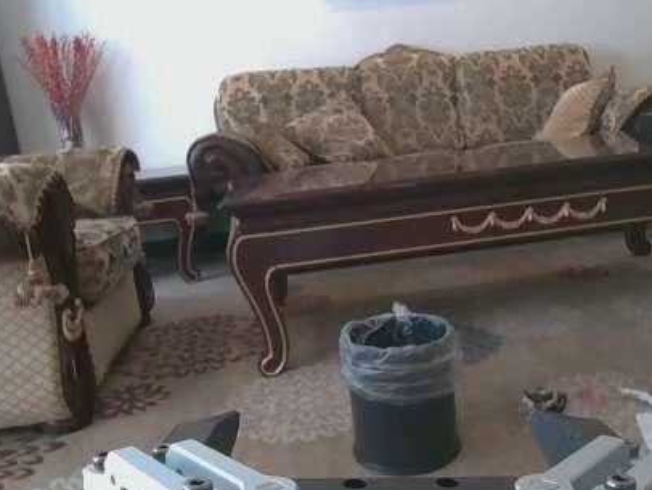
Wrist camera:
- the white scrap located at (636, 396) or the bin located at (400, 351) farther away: The white scrap
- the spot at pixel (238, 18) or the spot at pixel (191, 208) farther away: The spot at pixel (238, 18)
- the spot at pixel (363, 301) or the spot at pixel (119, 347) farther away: The spot at pixel (363, 301)
